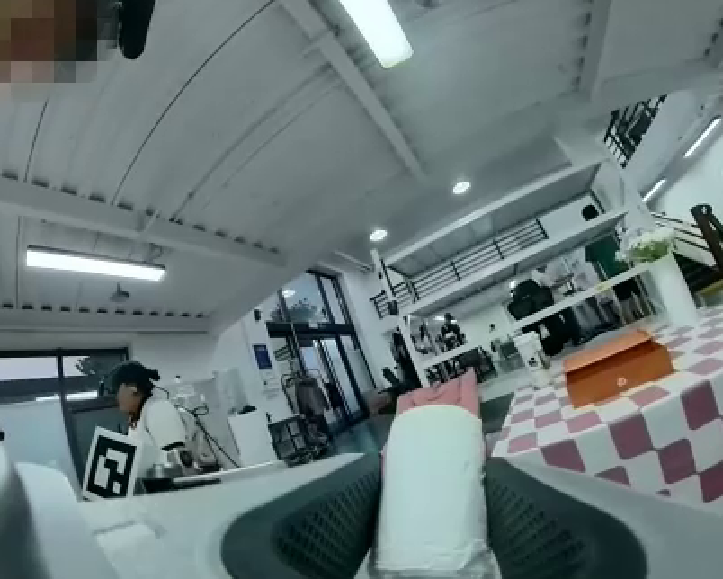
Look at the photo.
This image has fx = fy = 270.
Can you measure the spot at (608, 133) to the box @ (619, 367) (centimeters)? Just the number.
618.9
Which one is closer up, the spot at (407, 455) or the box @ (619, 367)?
spot at (407, 455)
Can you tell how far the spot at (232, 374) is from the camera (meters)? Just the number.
3.905
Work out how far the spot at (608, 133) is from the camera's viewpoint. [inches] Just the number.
141.5
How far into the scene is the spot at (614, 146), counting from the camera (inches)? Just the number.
143.7
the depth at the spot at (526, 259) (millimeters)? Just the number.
1672
